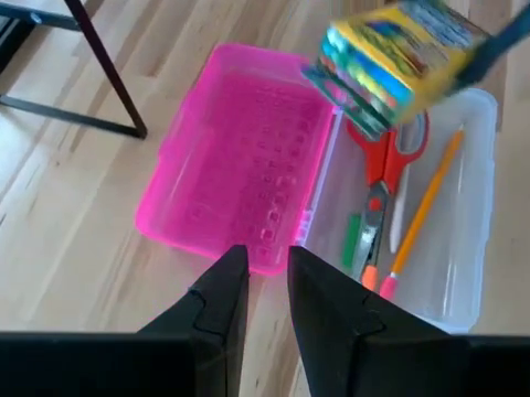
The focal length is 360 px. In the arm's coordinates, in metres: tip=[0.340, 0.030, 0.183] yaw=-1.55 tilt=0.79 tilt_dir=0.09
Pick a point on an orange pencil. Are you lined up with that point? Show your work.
Orange pencil: pixel (389, 286)
Spot straight below the gripper: (272, 328)
Offset right in the image ≈ 0.095 m
Offset up in the image ≈ 0.030 m
Image right, in the arm's axes = (cos(yaw), sin(yaw)) = (cos(-1.55), sin(-1.55)) = (0.021, -1.000)
Image up, in the arm's axes = (-sin(yaw), cos(yaw)) = (1.000, 0.021)
Move = offset right × image right + offset up × image up = 0.095 × (0.021, -1.000) + 0.030 × (1.000, 0.021) = (0.032, -0.094) m
New position = tip + move = (0.340, 0.030) + (0.032, -0.094) = (0.372, -0.064) m
Length of the move = √(0.032² + (-0.094)²) = 0.099 m
Lined up (within 0.02 m)? 0.099 ≥ 0.02, so no
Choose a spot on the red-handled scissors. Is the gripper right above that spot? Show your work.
Red-handled scissors: pixel (391, 152)
Spot straight below the gripper: (272, 328)
Offset right in the image ≈ 0.112 m
Offset up in the image ≈ 0.145 m
Image right, in the arm's axes = (cos(yaw), sin(yaw)) = (cos(-1.55), sin(-1.55)) = (0.021, -1.000)
Image up, in the arm's axes = (-sin(yaw), cos(yaw)) = (1.000, 0.021)
Move = offset right × image right + offset up × image up = 0.112 × (0.021, -1.000) + 0.145 × (1.000, 0.021) = (0.147, -0.109) m
New position = tip + move = (0.340, 0.030) + (0.147, -0.109) = (0.487, -0.079) m
Length of the move = √(0.147² + (-0.109)²) = 0.183 m
Lined up (within 0.02 m)? 0.183 ≥ 0.02, so no
